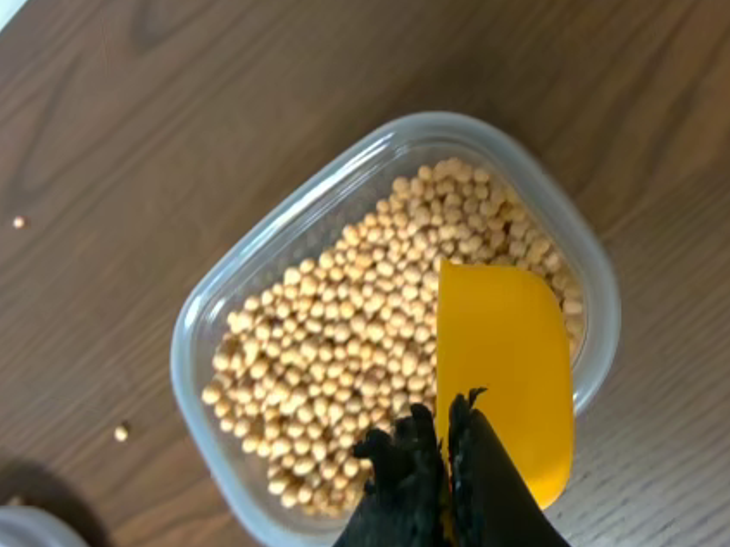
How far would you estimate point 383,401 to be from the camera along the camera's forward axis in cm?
22.0

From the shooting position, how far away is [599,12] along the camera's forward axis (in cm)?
23.7

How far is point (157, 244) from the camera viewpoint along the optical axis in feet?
1.088

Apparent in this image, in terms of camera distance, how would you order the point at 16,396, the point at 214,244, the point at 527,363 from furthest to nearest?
the point at 16,396 → the point at 214,244 → the point at 527,363

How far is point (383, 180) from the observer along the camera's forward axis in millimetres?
211

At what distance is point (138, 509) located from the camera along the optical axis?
326 mm

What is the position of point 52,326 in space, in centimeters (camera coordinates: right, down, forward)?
(-18.8, 3.2, 36.1)

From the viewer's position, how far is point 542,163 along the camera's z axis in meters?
0.243

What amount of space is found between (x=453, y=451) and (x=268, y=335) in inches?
6.08

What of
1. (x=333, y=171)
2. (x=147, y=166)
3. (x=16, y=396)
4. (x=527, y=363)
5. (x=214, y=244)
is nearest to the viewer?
(x=527, y=363)

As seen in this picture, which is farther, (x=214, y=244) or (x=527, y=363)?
(x=214, y=244)

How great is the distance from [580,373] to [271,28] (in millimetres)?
247

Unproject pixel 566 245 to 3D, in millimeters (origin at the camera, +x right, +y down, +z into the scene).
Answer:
(63, -9, 167)

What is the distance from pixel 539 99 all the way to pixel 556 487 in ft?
0.603

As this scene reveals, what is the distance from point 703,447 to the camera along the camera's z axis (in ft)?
0.692

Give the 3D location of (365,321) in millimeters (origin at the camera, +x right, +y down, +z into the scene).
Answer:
(1, 19, 222)

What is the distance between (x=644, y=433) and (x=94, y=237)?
318mm

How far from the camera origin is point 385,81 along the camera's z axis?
0.278 metres

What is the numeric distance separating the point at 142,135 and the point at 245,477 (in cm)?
21.9

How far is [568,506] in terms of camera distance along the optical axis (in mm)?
231

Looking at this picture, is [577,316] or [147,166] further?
[147,166]

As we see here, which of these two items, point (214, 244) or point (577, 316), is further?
point (214, 244)

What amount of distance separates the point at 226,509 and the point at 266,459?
0.333 ft
